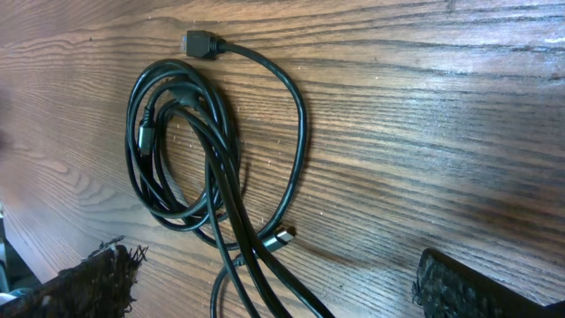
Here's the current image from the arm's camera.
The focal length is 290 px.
<question>wrist view, how much up or down to line the jaws with the plug near (200, 42) in centimetres?</question>
<answer>up 6.2</answer>
<question>lateral offset of the plug near (200, 42) from the gripper fingers in centimetres?</question>
<answer>left 5.0</answer>
